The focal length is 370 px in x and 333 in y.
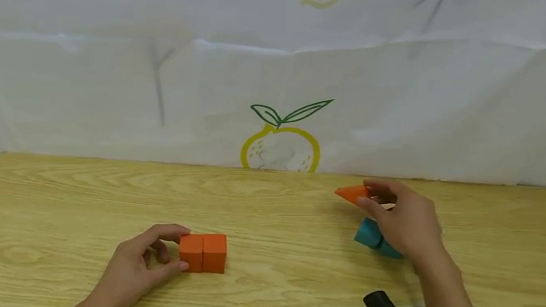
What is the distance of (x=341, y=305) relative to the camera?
505 millimetres

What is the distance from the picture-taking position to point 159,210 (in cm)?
57.2

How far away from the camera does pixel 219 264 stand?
0.497m

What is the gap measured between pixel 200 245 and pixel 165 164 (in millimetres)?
231

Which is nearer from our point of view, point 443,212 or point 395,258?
point 395,258

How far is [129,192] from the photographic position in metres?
0.590

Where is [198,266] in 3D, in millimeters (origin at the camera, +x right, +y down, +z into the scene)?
(-98, 165, 490)

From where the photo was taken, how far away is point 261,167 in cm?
66.2

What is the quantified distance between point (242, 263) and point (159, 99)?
28.6 cm

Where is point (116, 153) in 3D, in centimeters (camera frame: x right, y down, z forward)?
(-28.0, 0.2, 63.6)

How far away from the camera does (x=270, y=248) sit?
21.77 inches

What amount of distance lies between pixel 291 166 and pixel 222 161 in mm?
121

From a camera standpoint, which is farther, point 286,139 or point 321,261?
point 286,139

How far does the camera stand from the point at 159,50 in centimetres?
46.4

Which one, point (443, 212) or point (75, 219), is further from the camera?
point (443, 212)

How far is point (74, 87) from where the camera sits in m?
0.504

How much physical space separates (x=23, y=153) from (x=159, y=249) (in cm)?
35.0

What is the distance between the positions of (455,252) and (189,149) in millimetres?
425

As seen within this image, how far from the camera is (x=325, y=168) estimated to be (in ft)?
2.230

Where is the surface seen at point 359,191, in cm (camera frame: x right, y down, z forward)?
(12.0, 6.0, 57.1)

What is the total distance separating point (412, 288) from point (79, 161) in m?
0.558
